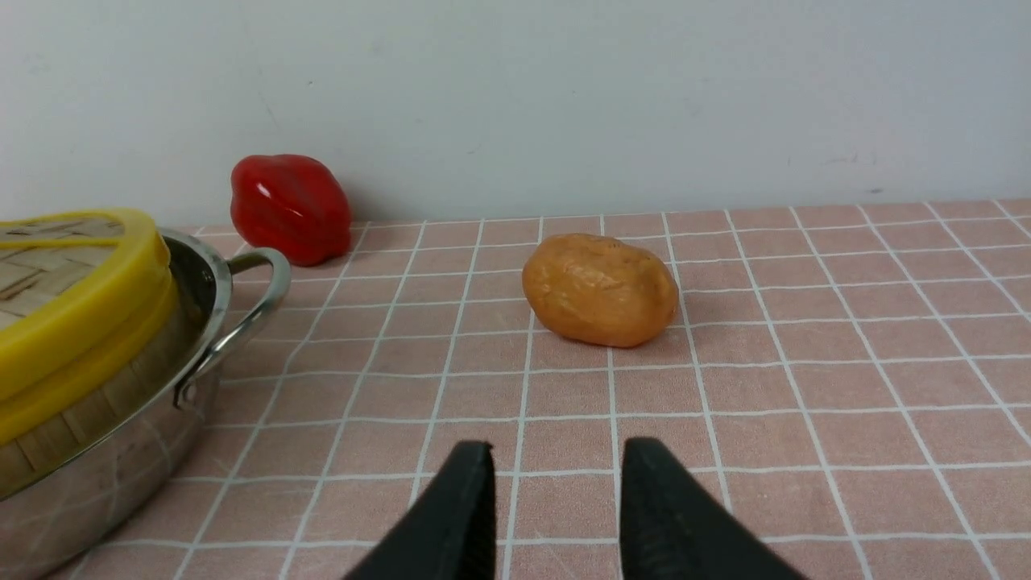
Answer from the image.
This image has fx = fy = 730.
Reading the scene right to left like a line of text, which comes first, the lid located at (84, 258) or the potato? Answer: the potato
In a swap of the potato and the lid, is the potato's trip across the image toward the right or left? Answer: left
